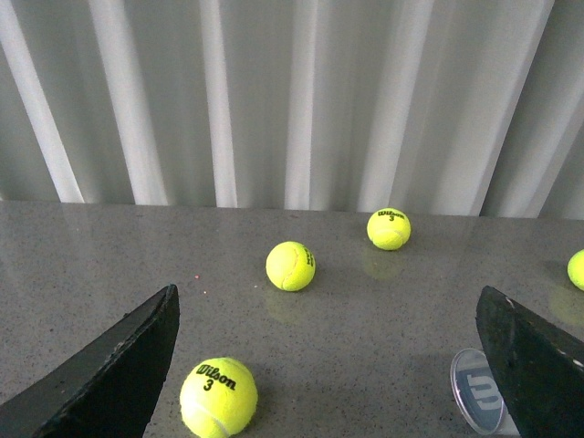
The range from the camera to the spot at (110, 294) is 0.483 meters.
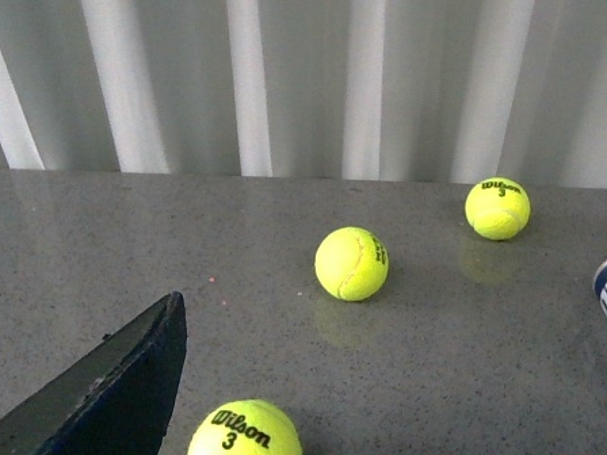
The range from the camera to the spot at (327, 298) is 0.511 meters.
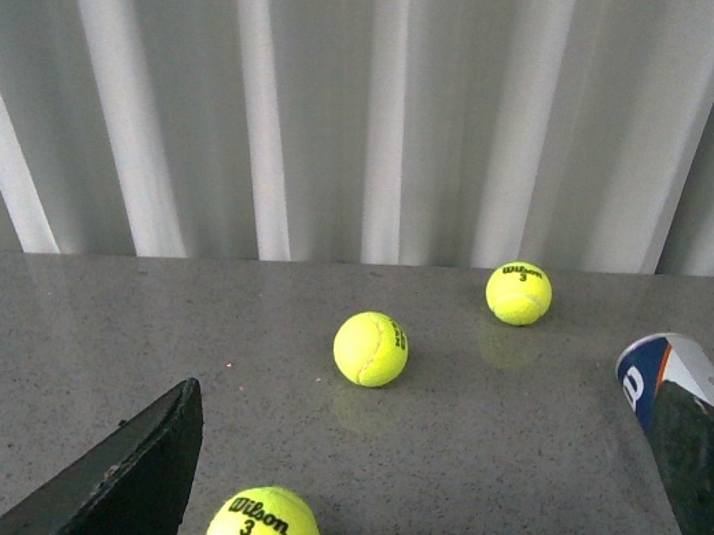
The range from the camera to the spot at (148, 56) is 0.576 meters.
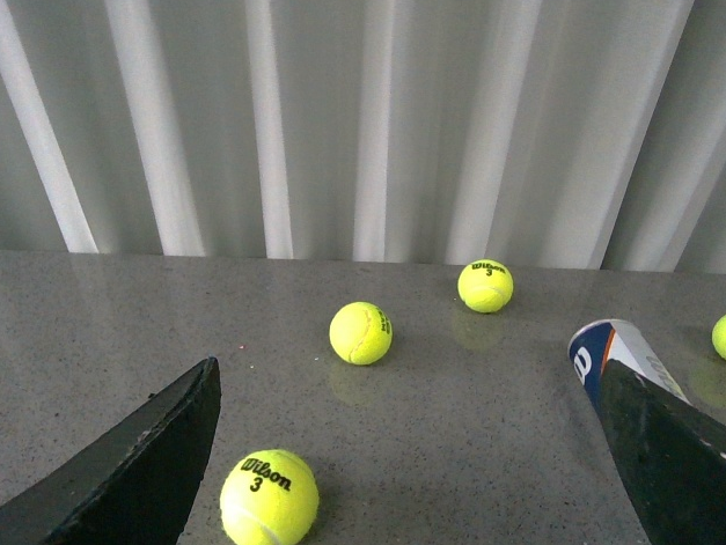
The range from the camera to the spot at (285, 163) is 0.612 meters.
